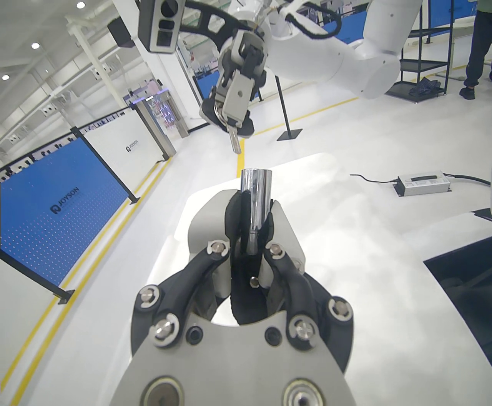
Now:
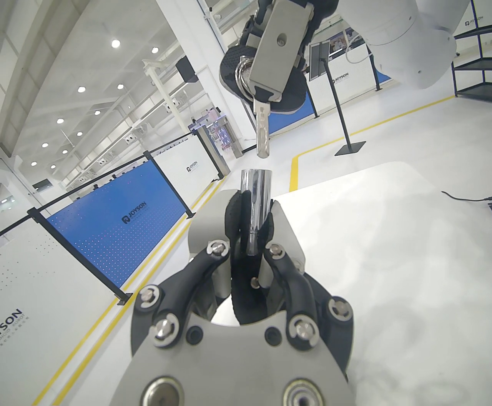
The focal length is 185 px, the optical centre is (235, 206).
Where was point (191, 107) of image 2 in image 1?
[126, 76]
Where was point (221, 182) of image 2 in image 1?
[166, 164]
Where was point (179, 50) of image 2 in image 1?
[112, 9]
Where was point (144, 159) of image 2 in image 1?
[72, 137]
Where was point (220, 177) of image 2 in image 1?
[165, 158]
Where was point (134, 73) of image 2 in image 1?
[53, 30]
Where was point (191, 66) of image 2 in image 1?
[127, 30]
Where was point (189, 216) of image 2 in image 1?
[132, 201]
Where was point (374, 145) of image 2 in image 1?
[311, 132]
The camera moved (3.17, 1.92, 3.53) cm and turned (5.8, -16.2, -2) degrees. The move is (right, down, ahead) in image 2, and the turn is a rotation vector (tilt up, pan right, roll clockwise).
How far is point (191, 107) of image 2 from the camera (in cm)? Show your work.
Same point in image 1: (126, 76)
Lens distortion: too large to triangulate
Estimated depth ≈ 529.8 cm
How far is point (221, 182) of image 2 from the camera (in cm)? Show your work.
Same point in image 1: (166, 164)
Lens distortion: small
Without the rotation = (166, 164) rotated by (-5.8, 16.2, 2) degrees = (223, 184)
Shift in x = 223 - 221 = 2 px, too small to triangulate
Estimated depth ≈ 394.3 cm
